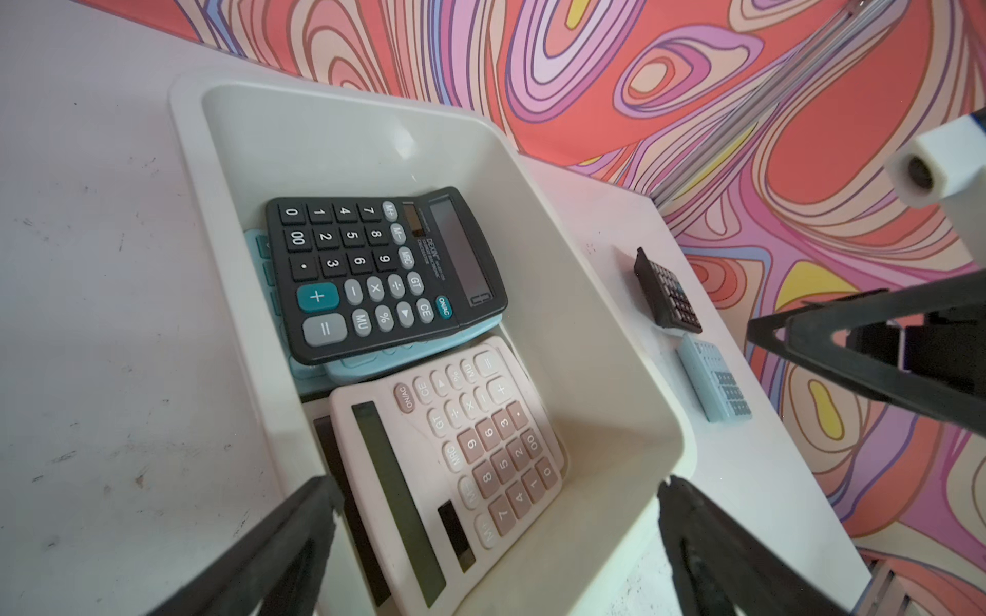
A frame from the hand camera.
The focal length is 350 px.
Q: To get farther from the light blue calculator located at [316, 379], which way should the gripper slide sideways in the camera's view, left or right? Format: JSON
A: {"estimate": "right"}
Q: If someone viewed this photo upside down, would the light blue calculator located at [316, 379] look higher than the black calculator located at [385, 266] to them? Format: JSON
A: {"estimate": "yes"}
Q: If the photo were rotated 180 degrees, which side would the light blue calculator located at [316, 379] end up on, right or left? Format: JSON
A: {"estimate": "right"}
